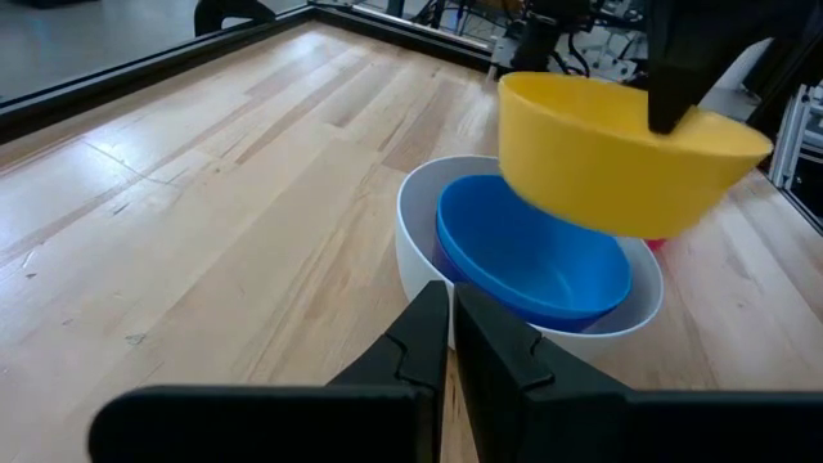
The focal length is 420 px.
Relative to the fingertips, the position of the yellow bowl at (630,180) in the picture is higher.
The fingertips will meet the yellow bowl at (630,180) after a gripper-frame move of 7.2 cm right, 2.1 cm up and 6.0 cm forward.
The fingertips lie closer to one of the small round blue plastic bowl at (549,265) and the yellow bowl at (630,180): the yellow bowl.
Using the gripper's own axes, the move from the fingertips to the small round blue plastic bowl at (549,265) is 8.5 cm right, 6.5 cm down and 17.5 cm forward.
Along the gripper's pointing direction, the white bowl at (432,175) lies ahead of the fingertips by 18.0 cm.
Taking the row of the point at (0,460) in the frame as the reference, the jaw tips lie above it.
